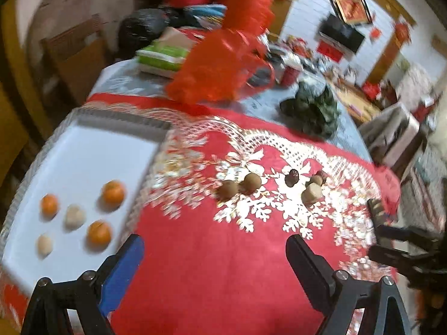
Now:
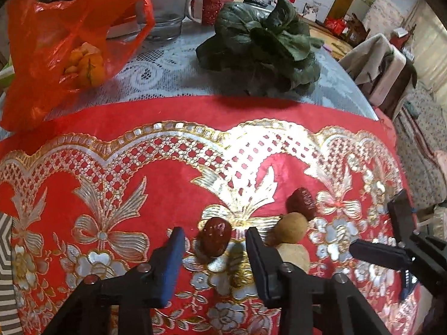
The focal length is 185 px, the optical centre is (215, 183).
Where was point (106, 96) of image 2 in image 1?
[236, 108]
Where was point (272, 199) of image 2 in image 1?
[308, 172]
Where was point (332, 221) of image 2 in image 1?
[333, 191]
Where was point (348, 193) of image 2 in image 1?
[342, 184]
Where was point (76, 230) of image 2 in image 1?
[228, 156]
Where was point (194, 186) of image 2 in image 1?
[281, 157]
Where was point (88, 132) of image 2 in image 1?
[233, 121]
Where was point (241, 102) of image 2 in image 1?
[298, 134]
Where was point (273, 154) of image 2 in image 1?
[310, 158]
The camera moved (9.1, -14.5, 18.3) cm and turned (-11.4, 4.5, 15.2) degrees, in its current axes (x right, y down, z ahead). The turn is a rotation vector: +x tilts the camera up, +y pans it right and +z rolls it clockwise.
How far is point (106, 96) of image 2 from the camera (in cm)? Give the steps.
Same point in image 1: (236, 108)
Lens distortion: too large to triangulate
Depth by eye ~ 17.5 cm
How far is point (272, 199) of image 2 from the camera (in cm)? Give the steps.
Same point in image 1: (308, 172)
Lens distortion: too large to triangulate
Depth by eye ~ 14.8 cm
